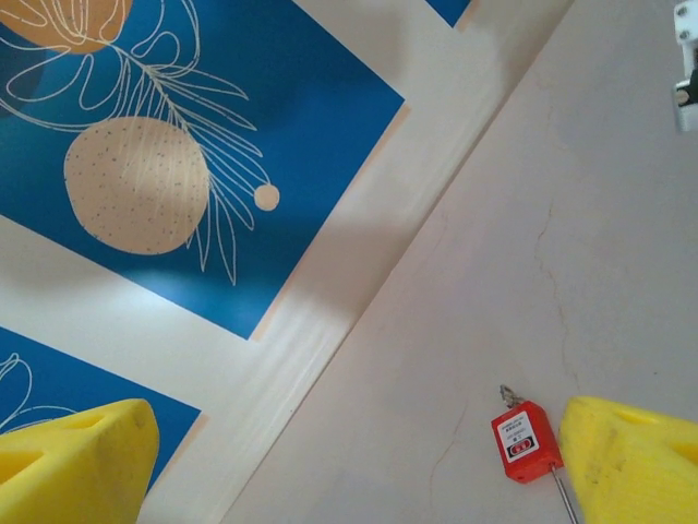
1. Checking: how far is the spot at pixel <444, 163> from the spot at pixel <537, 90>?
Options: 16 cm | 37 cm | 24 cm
16 cm
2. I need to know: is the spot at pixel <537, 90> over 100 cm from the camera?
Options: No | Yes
No
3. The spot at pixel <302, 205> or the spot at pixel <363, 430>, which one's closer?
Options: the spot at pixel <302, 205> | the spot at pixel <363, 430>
the spot at pixel <363, 430>
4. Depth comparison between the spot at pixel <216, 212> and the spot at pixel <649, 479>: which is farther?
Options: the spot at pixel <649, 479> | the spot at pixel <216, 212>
the spot at pixel <216, 212>
